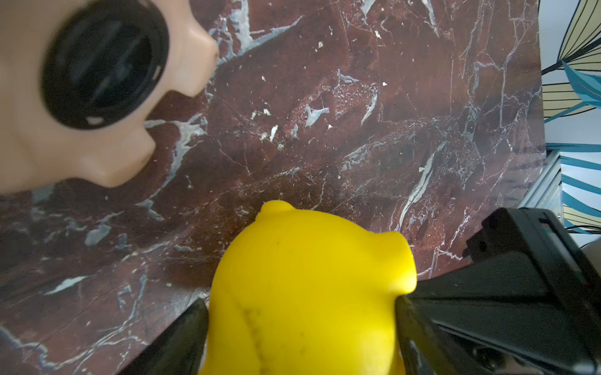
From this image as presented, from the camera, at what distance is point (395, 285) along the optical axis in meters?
0.089

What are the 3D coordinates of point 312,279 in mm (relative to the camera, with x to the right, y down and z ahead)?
(5, 35, 84)

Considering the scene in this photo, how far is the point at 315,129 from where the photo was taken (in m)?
0.173

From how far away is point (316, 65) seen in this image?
16.8 cm

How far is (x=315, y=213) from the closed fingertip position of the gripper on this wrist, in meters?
0.040

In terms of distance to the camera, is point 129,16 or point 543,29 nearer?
point 129,16

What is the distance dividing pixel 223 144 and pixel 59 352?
13.9cm

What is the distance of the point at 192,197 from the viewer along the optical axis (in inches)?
5.37

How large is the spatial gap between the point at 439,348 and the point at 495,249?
3.83 inches

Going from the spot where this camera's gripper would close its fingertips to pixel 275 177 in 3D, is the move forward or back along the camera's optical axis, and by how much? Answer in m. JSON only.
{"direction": "forward", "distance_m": 0.066}

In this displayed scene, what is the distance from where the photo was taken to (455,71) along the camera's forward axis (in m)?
0.253

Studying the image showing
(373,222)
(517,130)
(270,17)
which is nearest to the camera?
(270,17)

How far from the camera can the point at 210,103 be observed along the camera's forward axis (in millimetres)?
136

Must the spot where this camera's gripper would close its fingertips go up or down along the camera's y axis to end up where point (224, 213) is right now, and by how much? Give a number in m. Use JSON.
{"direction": "up", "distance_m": 0.033}

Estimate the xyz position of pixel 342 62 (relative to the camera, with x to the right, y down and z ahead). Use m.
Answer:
(0.036, -0.099, 0.178)

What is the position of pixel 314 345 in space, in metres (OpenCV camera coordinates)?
(0.005, 0.053, 0.075)

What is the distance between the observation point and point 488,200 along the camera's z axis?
32.4 cm

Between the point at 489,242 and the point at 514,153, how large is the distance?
1.106 ft

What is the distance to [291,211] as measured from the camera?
0.112m

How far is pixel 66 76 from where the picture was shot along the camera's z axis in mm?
55

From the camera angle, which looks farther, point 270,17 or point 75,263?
point 270,17

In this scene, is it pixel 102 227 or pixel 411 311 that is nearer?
pixel 411 311

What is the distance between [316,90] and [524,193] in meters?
0.464

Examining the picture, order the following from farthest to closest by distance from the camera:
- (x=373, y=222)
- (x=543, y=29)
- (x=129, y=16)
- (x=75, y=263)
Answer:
(x=543, y=29), (x=373, y=222), (x=75, y=263), (x=129, y=16)

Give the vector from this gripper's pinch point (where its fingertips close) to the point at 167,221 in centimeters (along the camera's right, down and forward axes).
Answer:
(-8.2, -3.0, 3.6)

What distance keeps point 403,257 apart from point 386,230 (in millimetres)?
141

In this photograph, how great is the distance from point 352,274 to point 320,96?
5.27 inches
